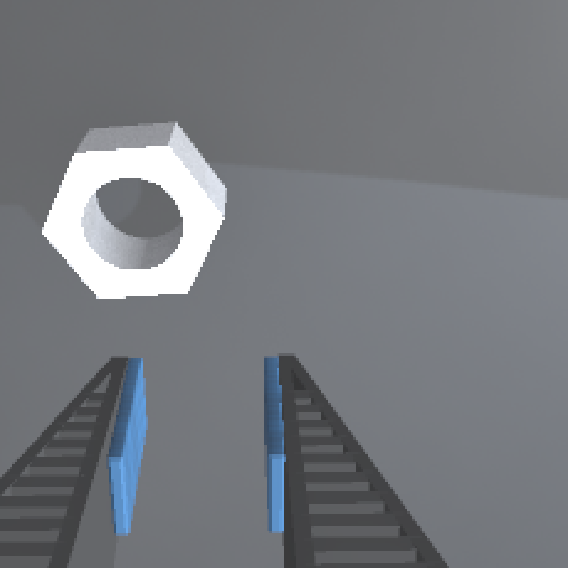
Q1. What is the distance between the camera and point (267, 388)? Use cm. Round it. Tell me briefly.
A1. Maybe 14 cm.

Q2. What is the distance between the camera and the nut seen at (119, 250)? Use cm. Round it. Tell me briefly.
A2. Maybe 22 cm.

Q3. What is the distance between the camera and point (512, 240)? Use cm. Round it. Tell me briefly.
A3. Maybe 23 cm.

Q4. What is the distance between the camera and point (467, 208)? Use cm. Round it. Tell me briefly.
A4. Maybe 23 cm.

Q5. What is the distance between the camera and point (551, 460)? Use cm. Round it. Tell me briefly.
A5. Maybe 26 cm.

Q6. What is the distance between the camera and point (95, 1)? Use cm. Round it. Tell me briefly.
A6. Maybe 20 cm.

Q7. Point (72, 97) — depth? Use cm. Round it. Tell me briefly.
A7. Maybe 21 cm.

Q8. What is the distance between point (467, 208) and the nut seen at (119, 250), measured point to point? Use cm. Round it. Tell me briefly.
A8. Around 9 cm.

